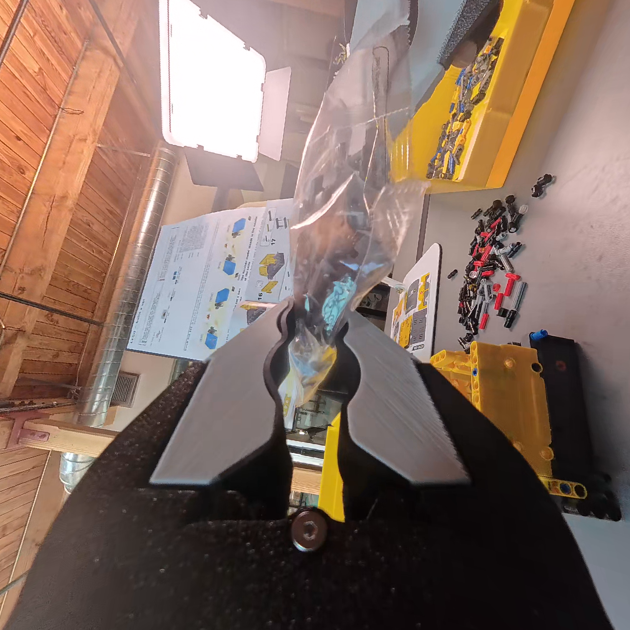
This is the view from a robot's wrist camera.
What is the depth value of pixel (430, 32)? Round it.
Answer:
Depth: 17 cm.
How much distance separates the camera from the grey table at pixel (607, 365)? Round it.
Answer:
18 cm or so.
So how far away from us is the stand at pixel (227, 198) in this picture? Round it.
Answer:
409 cm or so.
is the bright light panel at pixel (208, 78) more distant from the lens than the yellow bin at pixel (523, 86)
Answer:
Yes
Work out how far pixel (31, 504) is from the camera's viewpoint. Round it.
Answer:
Its depth is about 332 cm.
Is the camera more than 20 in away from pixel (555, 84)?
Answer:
No
